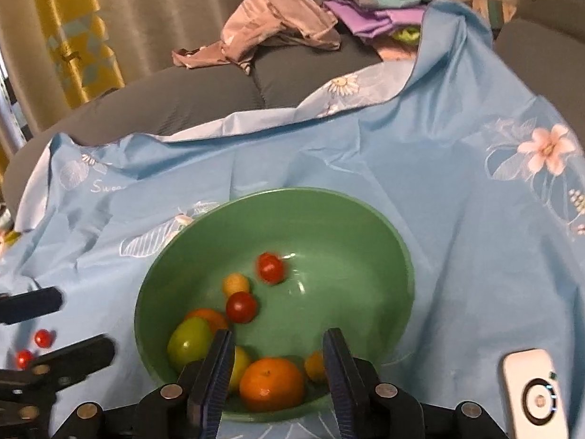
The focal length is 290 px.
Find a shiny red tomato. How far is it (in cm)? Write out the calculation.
Pixel: (241, 307)
Edges: (225, 307), (257, 307)
Size in the image = 257 - 225 = 32 px
Actual size ≈ 2.9 cm
Distance from the camera = focal length * actual size / size in the image = 290 * 2.9 / 32 = 26.3 cm
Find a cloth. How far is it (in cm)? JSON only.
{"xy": [446, 153], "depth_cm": 42.4}
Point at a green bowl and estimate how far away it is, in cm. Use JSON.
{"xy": [349, 279], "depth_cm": 26.2}
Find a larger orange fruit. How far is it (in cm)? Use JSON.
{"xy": [273, 384], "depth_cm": 18.1}
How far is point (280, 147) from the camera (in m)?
0.499
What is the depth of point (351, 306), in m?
0.248
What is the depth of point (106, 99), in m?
0.531
